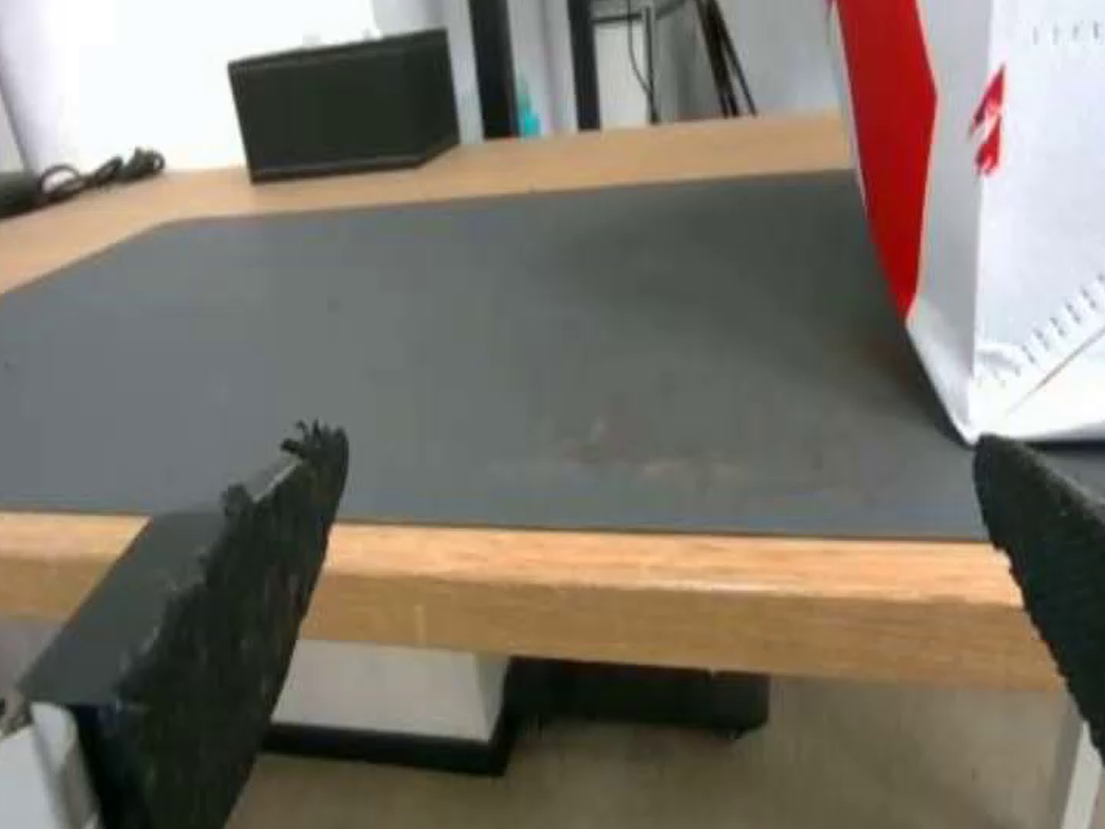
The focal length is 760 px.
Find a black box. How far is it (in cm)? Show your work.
Location: (349, 107)
Endpoints: (239, 125), (452, 93)
Apparent size = √((452 - 239)² + (125 - 93)²) = 215 px
Actual size ≈ 22.6 cm
Depth = focal length × actual size / apparent size = 760 × 22.6 / 215 = 79.9 cm
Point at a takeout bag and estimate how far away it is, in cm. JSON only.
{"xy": [1093, 87], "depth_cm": 22.0}
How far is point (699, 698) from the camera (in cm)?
122.9
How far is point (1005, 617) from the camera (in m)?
0.220
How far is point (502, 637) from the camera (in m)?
0.266
